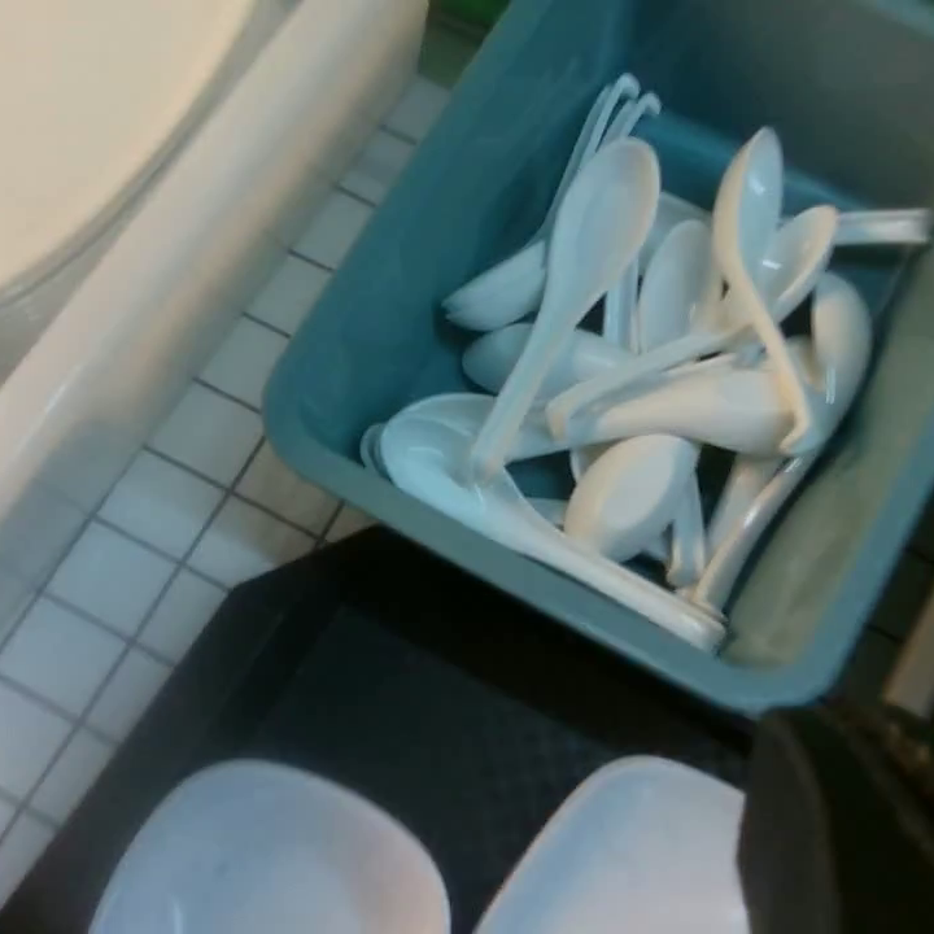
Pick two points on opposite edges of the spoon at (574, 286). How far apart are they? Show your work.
Real span ≈ 14.4 cm
Edge pixels: (499, 467), (636, 140)
Apparent span = sqrt((636 - 499)^2 + (467 - 140)^2) = 355 px
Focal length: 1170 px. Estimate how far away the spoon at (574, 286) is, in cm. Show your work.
Distance from the camera = focal length * real span / apparent span = 1170 * 14.4 / 355 = 47.5 cm
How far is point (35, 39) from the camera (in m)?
0.468
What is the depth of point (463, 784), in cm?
45.7
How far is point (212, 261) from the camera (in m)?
0.420
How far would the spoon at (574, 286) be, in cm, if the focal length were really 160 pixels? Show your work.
Distance from the camera = focal length * real span / apparent span = 160 * 14.4 / 355 = 6.5 cm
